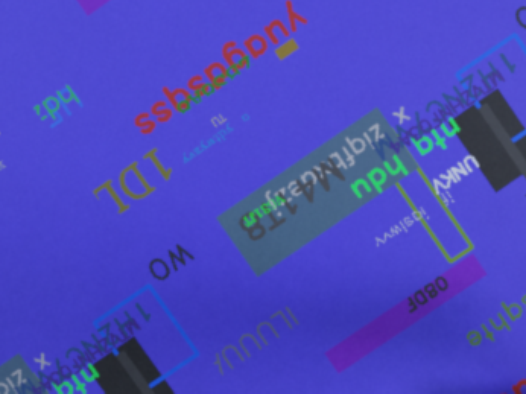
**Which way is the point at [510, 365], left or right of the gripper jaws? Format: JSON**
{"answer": "right"}

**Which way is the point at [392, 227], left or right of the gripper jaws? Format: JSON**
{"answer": "right"}

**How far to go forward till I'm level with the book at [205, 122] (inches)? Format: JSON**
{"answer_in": 1.0}

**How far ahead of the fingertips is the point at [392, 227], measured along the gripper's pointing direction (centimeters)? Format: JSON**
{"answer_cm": 2.0}

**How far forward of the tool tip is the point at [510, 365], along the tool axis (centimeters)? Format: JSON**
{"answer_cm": 1.4}

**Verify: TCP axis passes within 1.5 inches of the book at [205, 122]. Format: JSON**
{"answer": true}

